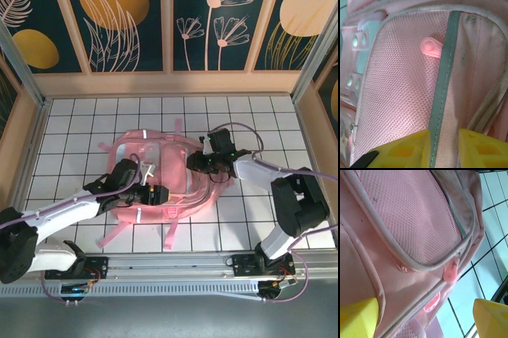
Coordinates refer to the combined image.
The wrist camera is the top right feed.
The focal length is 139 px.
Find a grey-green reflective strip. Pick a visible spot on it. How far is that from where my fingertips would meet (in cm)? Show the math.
Where the fingertips would meet: at (443, 136), depth ≈ 9.3 cm
Grey-green reflective strip: at (443, 77), depth ≈ 9.5 cm
Ahead = object depth - fingertip depth = 9.5 - 9.3 = 0.2 cm
Right of the fingertips ≈ -0.1 cm
Down from the fingertips ≈ -4.0 cm
Straight-line distance = sqrt(ahead^2 + right^2 + down^2) = sqrt(0.2^2 + (-0.1)^2 + (-4.0)^2) = 4.0 cm
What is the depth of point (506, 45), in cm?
8.4
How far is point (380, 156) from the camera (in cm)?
6.0
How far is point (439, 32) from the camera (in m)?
0.102
